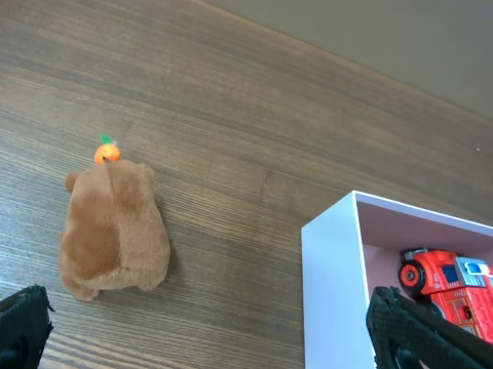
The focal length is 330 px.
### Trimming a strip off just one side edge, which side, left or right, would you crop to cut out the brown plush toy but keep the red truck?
left

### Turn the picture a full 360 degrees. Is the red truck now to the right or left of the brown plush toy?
right

